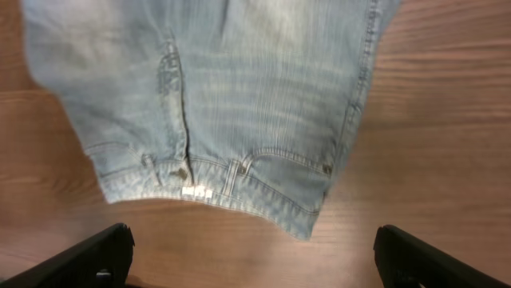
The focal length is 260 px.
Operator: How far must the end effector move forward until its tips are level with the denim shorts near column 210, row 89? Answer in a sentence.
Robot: The gripper's remaining advance to be level with the denim shorts near column 210, row 89 is 26.6 cm.
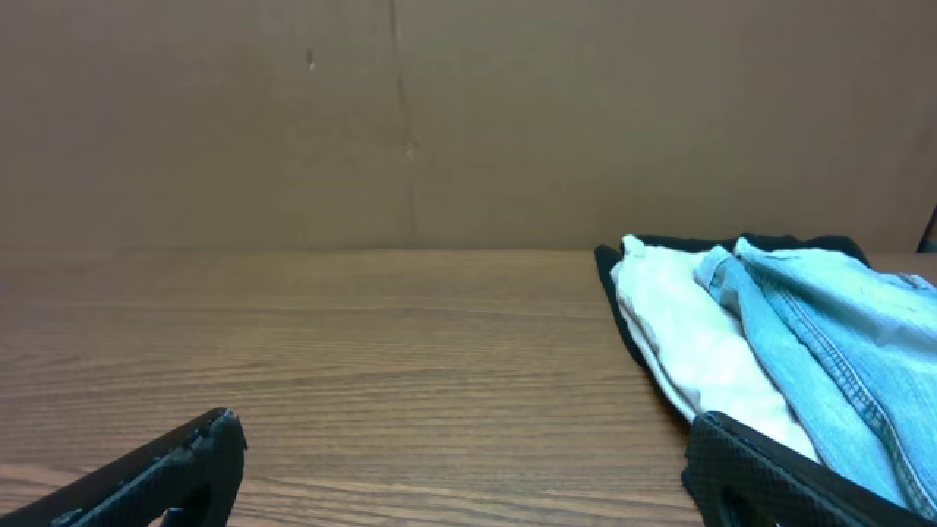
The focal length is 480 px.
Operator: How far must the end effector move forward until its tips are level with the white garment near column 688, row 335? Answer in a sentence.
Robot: The gripper's remaining advance to be level with the white garment near column 688, row 335 is 23.9 cm.
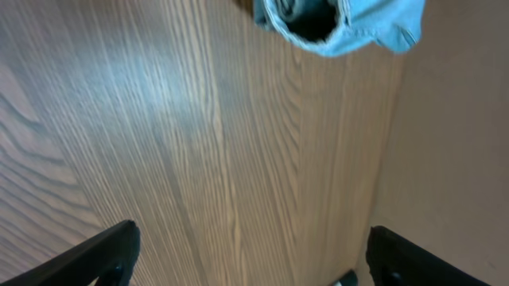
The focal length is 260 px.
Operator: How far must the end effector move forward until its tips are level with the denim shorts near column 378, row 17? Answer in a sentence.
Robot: The gripper's remaining advance to be level with the denim shorts near column 378, row 17 is 26.1 cm.
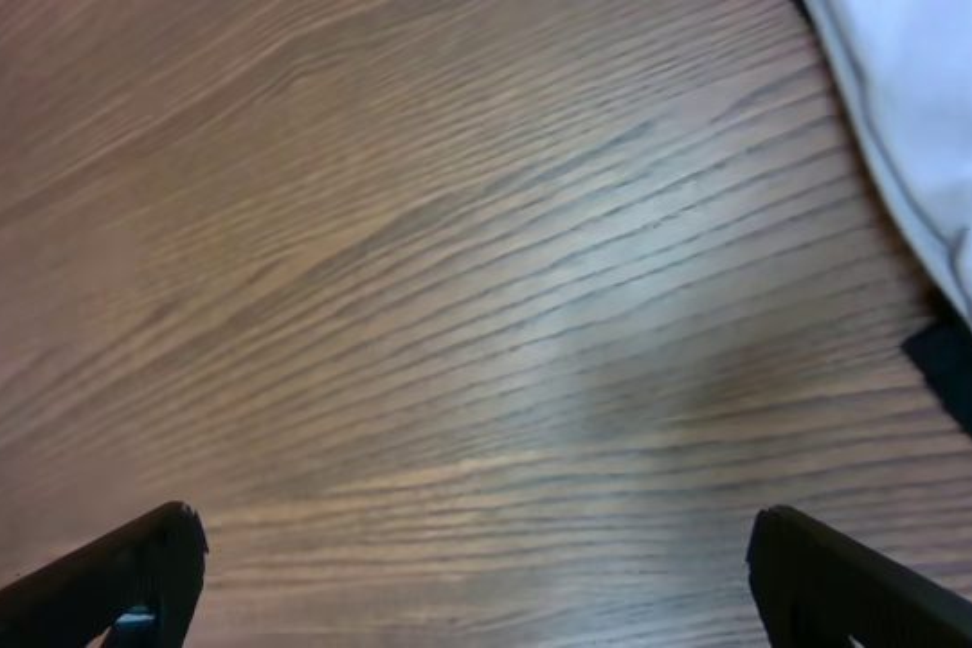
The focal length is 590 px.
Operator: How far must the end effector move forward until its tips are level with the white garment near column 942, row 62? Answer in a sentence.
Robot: The gripper's remaining advance to be level with the white garment near column 942, row 62 is 11.4 cm.
